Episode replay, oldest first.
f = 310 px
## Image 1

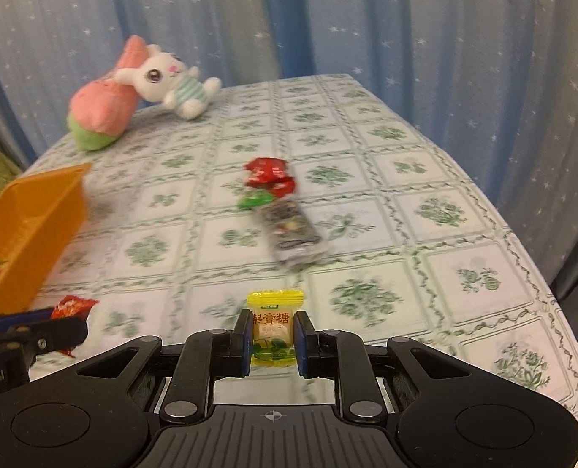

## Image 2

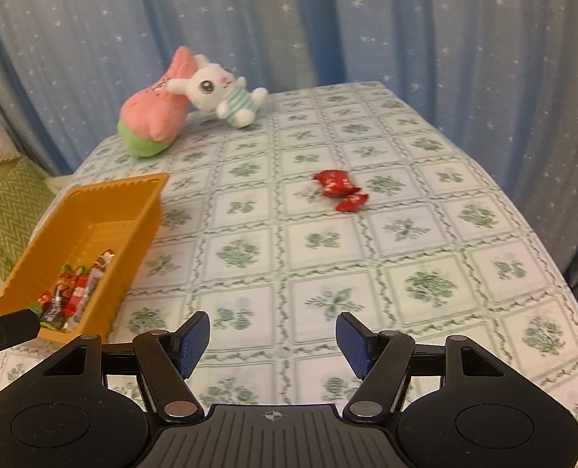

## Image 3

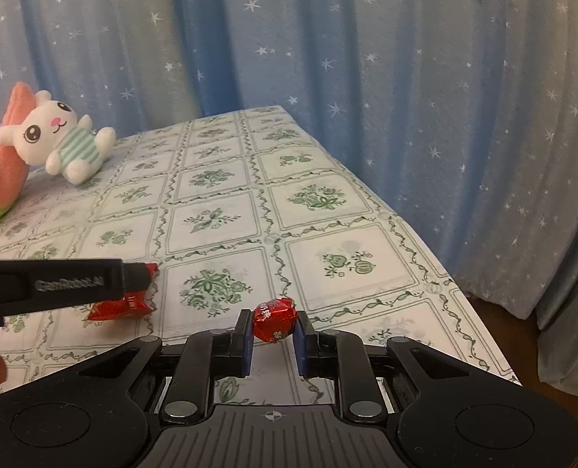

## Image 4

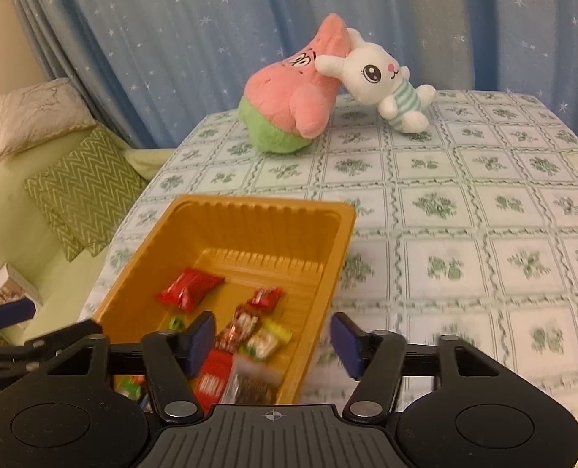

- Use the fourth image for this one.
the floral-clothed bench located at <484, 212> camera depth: 32 centimetres
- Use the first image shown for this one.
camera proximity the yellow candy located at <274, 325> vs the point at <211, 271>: The yellow candy located at <274, 325>
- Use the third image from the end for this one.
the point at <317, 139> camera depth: 53 centimetres
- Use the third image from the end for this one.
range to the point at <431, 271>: 31 centimetres
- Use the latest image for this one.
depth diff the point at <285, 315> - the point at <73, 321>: -49 centimetres
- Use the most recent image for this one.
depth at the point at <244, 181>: 47 centimetres
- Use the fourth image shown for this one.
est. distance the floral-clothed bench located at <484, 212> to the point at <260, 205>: 26 centimetres
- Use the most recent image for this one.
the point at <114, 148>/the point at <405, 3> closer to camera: The point at <405, 3>
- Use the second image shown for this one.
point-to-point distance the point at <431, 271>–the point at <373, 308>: 8 centimetres
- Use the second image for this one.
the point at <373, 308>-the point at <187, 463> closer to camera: The point at <187, 463>
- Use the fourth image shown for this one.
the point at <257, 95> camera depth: 44 centimetres
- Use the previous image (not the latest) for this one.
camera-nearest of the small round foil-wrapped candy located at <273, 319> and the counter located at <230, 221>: The small round foil-wrapped candy
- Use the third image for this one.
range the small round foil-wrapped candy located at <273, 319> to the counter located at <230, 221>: 17 centimetres
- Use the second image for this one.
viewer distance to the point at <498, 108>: 70 centimetres
